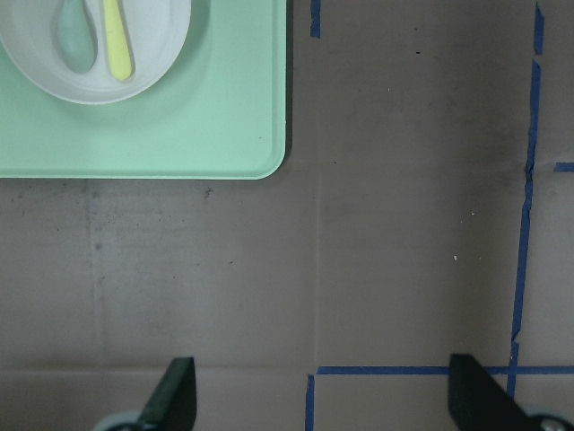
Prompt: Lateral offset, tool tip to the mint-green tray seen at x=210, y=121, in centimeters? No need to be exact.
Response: Left: 10 centimeters

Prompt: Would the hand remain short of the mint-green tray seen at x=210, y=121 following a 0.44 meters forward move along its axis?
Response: No

